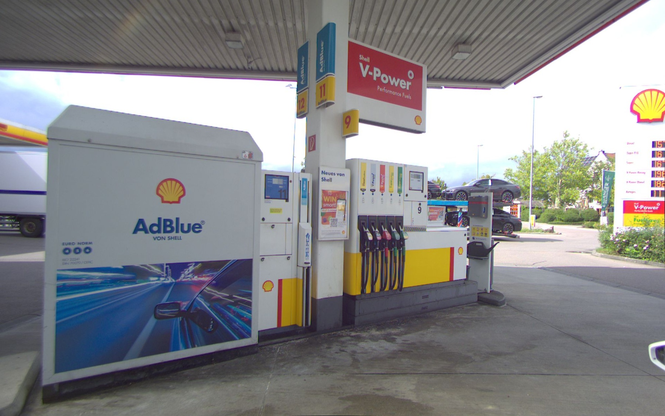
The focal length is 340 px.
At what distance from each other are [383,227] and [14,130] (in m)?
23.1

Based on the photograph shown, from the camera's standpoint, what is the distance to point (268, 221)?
3.83m

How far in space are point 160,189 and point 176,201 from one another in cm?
16

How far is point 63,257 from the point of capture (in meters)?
2.72

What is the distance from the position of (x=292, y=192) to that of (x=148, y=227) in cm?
155

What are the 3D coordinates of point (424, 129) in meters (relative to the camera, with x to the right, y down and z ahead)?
(1.39, -1.21, 5.29)

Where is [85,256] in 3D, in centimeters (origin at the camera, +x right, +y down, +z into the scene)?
(-206, 36, 281)

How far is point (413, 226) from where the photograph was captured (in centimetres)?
518

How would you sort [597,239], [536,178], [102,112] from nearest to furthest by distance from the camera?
[102,112]
[597,239]
[536,178]

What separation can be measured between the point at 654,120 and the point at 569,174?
48872 mm

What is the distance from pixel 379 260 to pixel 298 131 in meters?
2.00

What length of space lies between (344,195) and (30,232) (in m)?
3.04

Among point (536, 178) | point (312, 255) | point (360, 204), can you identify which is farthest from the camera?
point (536, 178)

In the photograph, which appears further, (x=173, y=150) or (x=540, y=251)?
(x=540, y=251)

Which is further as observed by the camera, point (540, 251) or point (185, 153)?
point (540, 251)

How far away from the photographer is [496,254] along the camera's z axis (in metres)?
12.8

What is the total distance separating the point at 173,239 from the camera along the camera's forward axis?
3165mm

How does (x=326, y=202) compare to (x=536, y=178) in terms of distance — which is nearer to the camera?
(x=326, y=202)

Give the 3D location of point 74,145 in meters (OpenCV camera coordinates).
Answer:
(-2.10, -0.50, 2.75)

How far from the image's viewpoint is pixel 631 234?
507 inches

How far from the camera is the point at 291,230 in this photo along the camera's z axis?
401 centimetres

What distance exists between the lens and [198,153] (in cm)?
327

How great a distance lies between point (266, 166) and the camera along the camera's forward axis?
3.71 metres
